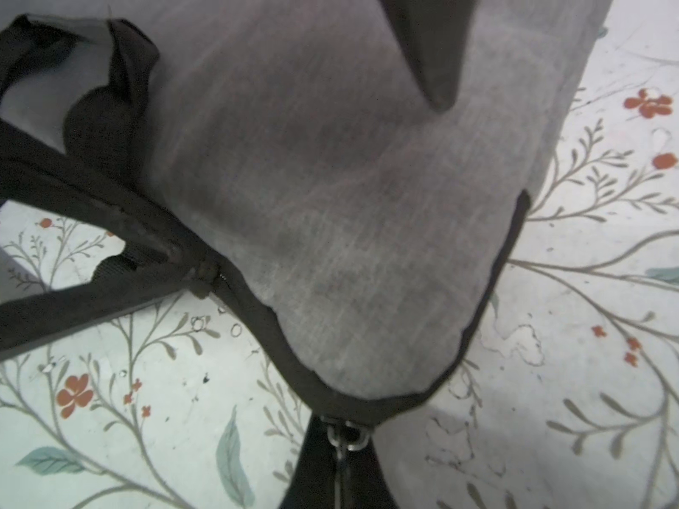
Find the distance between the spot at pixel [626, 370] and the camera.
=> around 9.2 cm
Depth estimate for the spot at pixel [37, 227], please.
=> around 15.9 cm
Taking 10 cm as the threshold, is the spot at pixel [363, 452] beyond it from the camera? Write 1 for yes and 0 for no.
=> 0
